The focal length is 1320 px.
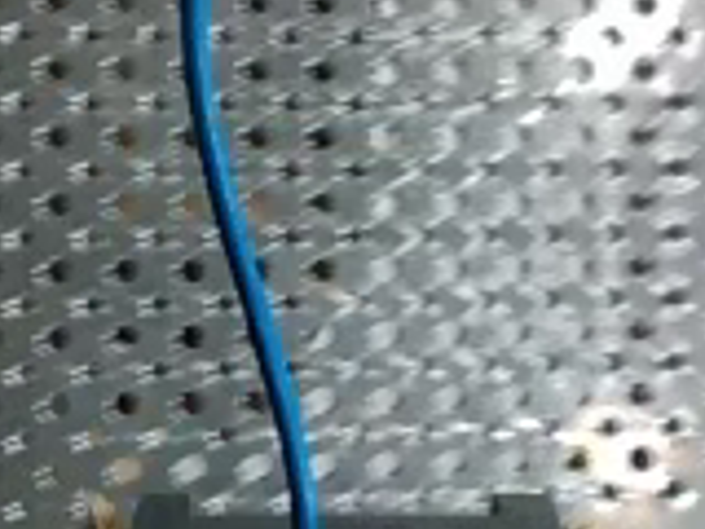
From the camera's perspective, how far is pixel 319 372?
1.316ft

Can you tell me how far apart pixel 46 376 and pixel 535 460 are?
15.1 centimetres

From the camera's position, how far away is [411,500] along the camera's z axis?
40.2 centimetres

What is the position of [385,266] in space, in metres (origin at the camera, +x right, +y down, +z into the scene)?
(0.010, 0.001, 0.407)

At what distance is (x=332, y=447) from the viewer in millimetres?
400

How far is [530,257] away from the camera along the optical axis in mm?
411

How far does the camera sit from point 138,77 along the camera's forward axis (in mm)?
402

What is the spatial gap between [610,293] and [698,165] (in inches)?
1.90

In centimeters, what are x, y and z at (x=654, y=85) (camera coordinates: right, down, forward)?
(9.3, -5.4, 41.9)

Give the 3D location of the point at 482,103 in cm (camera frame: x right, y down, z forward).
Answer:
(4.0, -4.9, 41.5)

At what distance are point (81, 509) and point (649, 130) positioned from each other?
209 mm

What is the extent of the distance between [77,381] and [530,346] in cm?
13.9

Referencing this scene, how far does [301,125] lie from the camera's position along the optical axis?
406 mm

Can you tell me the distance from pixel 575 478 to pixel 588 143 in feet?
0.34

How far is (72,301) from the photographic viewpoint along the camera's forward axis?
39.5 cm

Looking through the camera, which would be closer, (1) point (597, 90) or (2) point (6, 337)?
(2) point (6, 337)

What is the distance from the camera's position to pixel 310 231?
0.40 m

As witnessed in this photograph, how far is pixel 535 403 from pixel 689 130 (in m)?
0.10

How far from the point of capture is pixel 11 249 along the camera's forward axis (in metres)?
0.39
